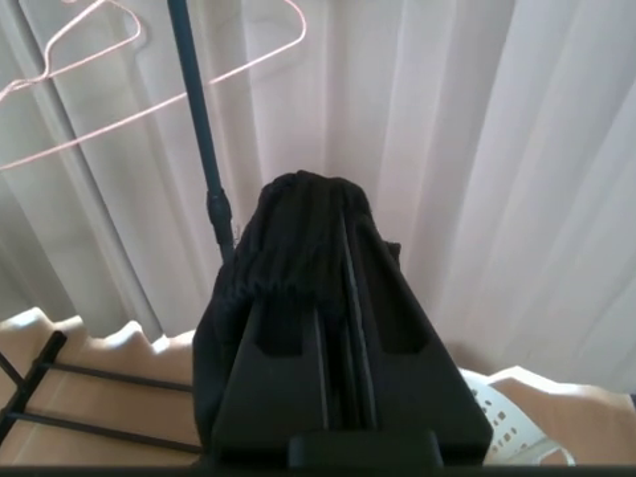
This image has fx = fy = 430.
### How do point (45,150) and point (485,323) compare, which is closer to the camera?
Point (45,150)

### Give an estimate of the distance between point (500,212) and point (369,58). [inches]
Roughly 15.3 inches

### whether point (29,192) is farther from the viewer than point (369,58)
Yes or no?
Yes

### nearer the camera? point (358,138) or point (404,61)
Point (404,61)

